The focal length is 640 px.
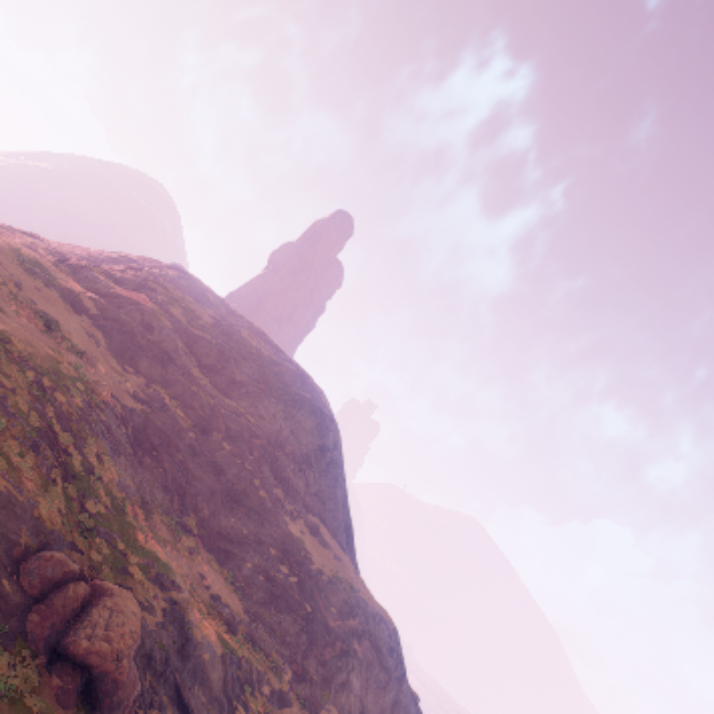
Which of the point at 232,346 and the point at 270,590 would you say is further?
the point at 232,346

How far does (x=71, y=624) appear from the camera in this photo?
18.6 m

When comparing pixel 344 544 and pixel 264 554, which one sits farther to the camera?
pixel 344 544

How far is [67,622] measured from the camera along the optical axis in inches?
726

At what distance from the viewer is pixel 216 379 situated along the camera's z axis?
51.7 meters

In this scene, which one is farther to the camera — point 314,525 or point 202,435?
point 314,525

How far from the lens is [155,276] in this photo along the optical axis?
200 feet

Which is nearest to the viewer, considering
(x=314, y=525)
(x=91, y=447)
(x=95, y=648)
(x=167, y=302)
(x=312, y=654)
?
(x=95, y=648)

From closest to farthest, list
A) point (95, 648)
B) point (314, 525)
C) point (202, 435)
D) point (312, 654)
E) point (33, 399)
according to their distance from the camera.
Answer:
point (95, 648) → point (33, 399) → point (312, 654) → point (202, 435) → point (314, 525)

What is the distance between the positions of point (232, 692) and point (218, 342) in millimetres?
33756

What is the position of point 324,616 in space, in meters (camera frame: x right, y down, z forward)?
(-2.22, 15.77, 39.03)

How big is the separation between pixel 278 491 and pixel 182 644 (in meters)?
22.5

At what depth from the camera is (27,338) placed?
95.4 feet

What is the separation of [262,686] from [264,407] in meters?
26.3

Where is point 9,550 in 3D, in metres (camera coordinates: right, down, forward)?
(-10.65, 5.90, 18.41)

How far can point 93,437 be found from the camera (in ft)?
95.5

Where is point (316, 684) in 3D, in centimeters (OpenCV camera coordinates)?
(-243, 1790, 3504)

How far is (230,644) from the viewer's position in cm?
2827

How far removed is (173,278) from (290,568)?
3584cm

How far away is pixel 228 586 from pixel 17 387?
53.0ft

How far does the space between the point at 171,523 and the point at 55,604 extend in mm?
15593

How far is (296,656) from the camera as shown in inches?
1380

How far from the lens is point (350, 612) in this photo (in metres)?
41.8
